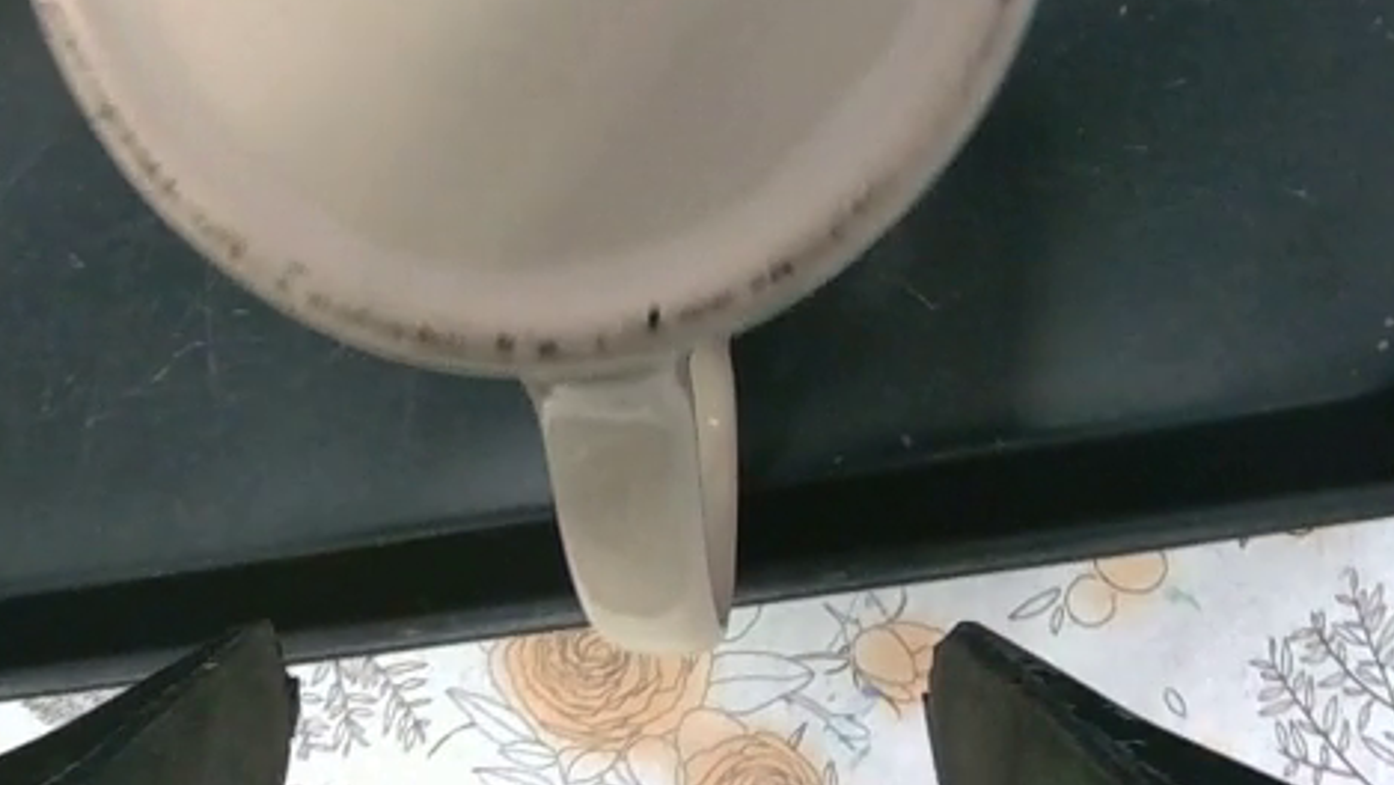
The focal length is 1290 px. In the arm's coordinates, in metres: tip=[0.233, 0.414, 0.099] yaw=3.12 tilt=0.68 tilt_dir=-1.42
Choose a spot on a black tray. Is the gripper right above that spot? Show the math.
Black tray: pixel (1252, 295)
Where the gripper would land: (625, 607)
Error right in the image ≈ 0.096 m
Error up in the image ≈ 0.036 m
Image right, in the arm's axes = (cos(yaw), sin(yaw)) = (cos(3.12), sin(3.12)) = (-1.000, 0.022)
Image up, in the arm's axes = (-sin(yaw), cos(yaw)) = (-0.022, -1.000)
Move = error right * image right + error up * image up = 0.096 * (-1.000, 0.022) + 0.036 * (-0.022, -1.000) = (-0.097, -0.034) m
Goal = tip + move = (0.233, 0.414) + (-0.097, -0.034) = (0.136, 0.380) m
Distance to move = sqrt((-0.097)^2 + (-0.034)^2) = 0.103 m
Lined up (within 0.02 m)? 0.103 >= 0.02, so no
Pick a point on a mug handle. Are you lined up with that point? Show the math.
Mug handle: pixel (640, 438)
Where the gripper would land: (625, 607)
Error right in the image ≈ 0.004 m
Error up in the image ≈ 0.026 m
Image right, in the arm's axes = (cos(yaw), sin(yaw)) = (cos(3.12), sin(3.12)) = (-1.000, 0.022)
Image up, in the arm's axes = (-sin(yaw), cos(yaw)) = (-0.022, -1.000)
Move = error right * image right + error up * image up = 0.004 * (-1.000, 0.022) + 0.026 * (-0.022, -1.000) = (-0.005, -0.026) m
Goal = tip + move = (0.233, 0.414) + (-0.005, -0.026) = (0.228, 0.388) m
Distance to move = sqrt((-0.005)^2 + (-0.026)^2) = 0.026 m
Lined up (within 0.02 m)? 0.026 >= 0.02, so no
